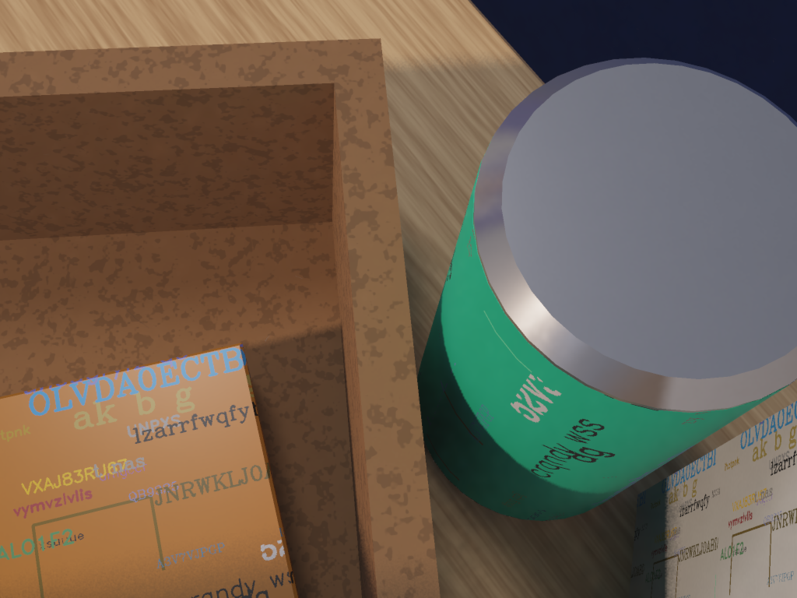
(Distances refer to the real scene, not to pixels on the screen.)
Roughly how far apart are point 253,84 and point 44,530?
0.366 ft

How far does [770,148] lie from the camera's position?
6.53 inches

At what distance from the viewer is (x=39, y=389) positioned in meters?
0.232

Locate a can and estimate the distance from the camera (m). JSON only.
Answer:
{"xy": [612, 286], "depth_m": 0.154}

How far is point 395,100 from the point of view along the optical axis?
0.307 m

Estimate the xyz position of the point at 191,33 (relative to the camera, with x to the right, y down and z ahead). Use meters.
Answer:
(-0.067, -0.085, 0.311)

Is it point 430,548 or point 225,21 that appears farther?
point 225,21

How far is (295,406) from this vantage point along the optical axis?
0.871 ft

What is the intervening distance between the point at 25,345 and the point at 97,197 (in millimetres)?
46

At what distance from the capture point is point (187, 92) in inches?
8.57

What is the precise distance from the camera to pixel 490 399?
0.188 meters

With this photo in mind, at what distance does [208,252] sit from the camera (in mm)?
280

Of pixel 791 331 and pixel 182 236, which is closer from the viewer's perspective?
pixel 791 331

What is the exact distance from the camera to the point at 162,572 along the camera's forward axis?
21.8cm

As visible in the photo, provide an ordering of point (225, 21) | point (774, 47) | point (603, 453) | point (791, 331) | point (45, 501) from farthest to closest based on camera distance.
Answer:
point (774, 47) > point (225, 21) > point (45, 501) > point (603, 453) > point (791, 331)

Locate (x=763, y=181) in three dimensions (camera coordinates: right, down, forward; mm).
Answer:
(62, -20, 163)

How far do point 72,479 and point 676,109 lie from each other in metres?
0.155

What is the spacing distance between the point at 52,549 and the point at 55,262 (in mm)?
91
